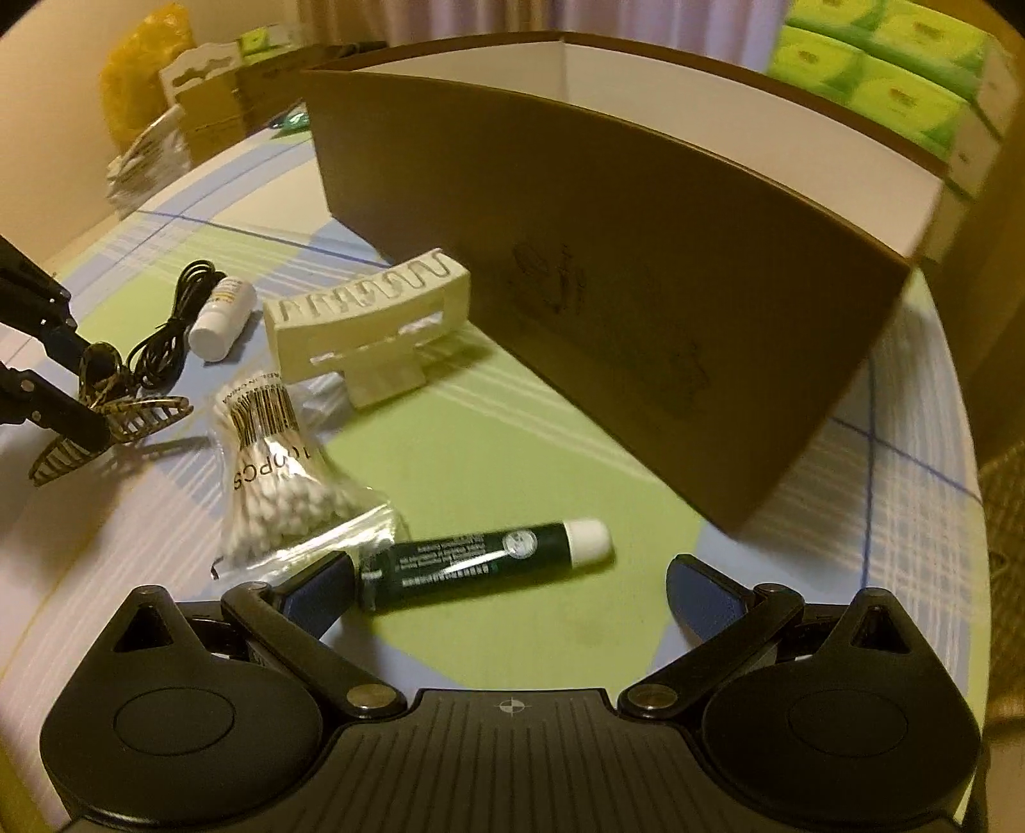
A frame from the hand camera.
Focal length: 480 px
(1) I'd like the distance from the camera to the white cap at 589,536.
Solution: Close to 5.7 in.
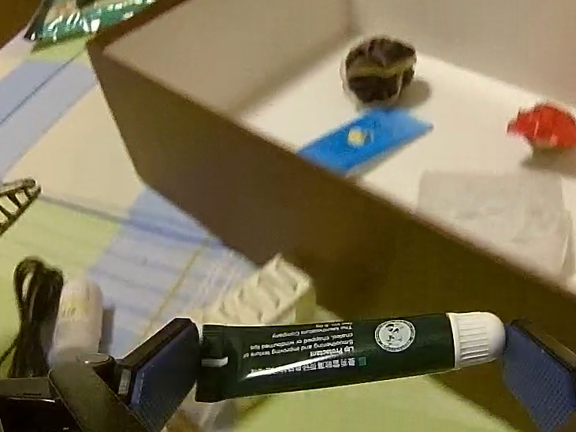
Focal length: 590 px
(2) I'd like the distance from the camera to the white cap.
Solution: Close to 5.2 in.
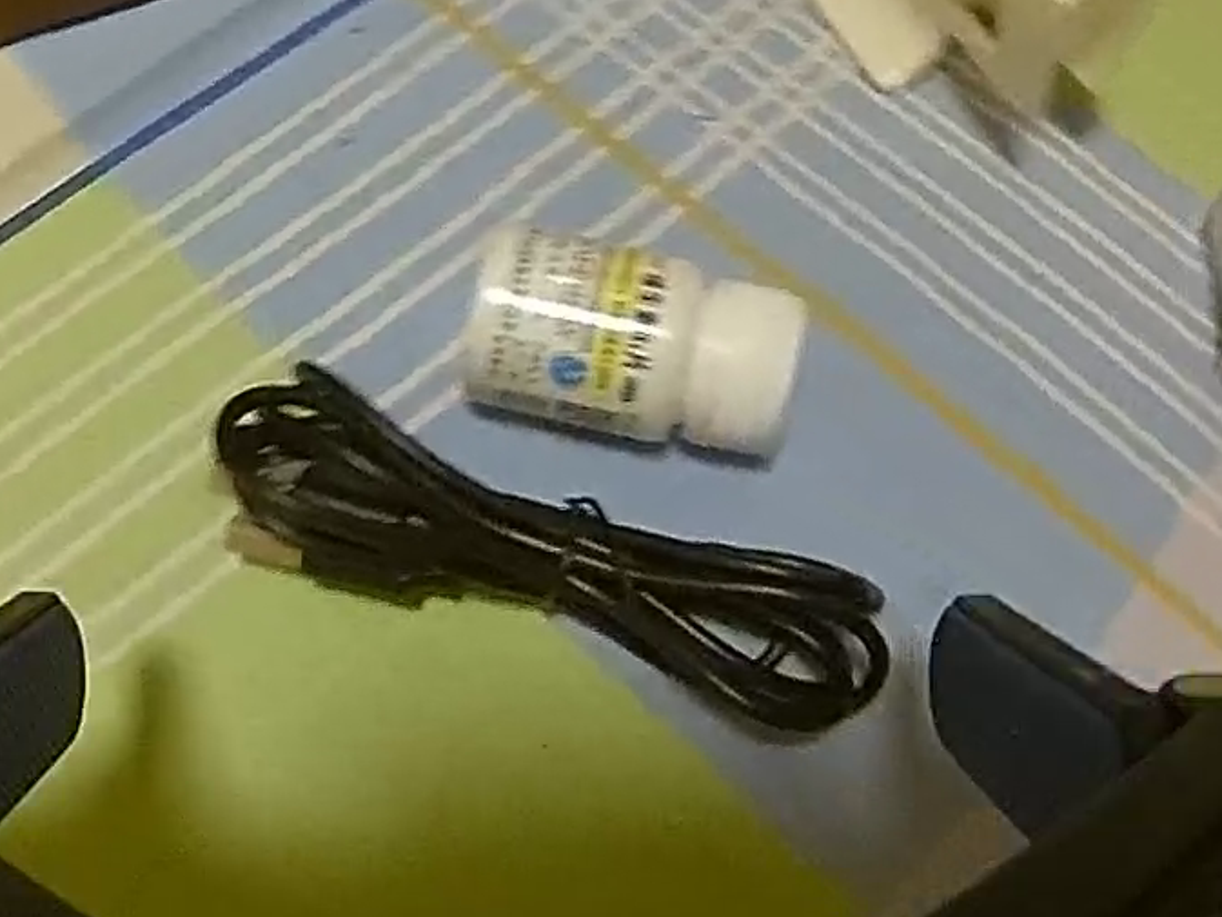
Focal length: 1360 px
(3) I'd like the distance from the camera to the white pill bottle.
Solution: Close to 7.3 in.
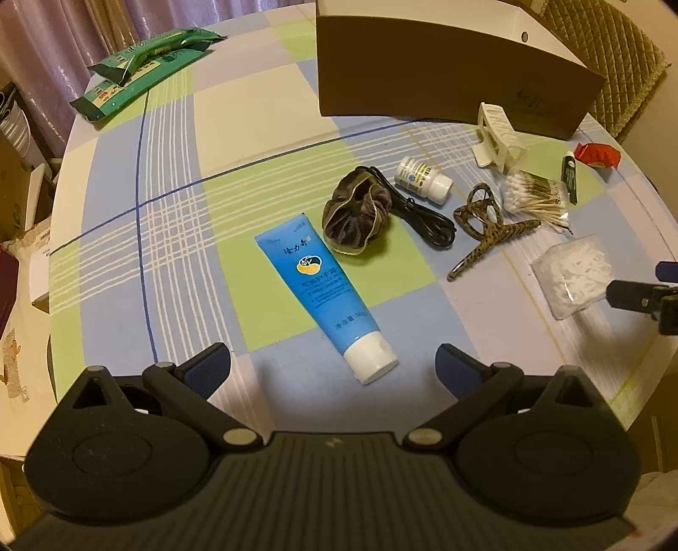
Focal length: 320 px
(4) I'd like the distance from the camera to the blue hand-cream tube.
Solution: Close to 9.1 in.
